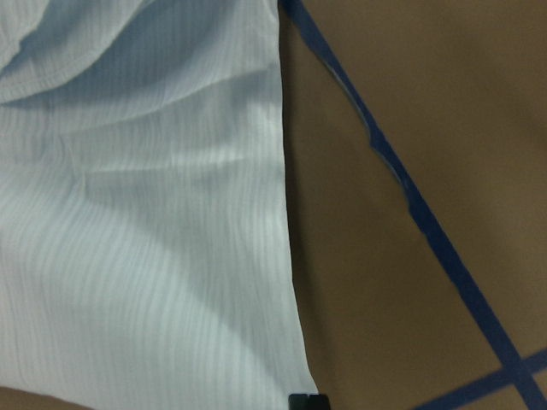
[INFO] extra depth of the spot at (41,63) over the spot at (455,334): 3.6 centimeters
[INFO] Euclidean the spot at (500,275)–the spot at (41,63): 29.0 centimeters
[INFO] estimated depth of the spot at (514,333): 20.2 centimeters
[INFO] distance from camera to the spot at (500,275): 20.1 centimeters
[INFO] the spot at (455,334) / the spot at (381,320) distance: 3.8 centimeters
